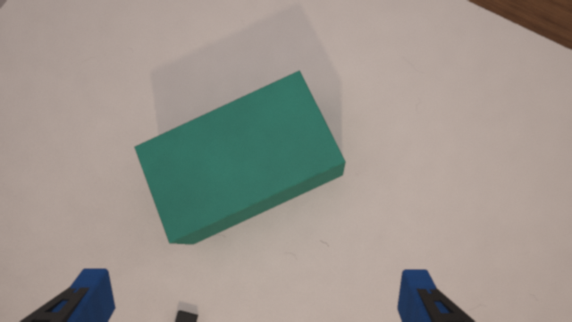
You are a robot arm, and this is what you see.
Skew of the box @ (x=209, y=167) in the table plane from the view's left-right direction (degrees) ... 24
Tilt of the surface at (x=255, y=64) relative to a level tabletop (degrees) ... 0
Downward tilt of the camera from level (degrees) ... 76
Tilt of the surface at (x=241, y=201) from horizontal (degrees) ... 0
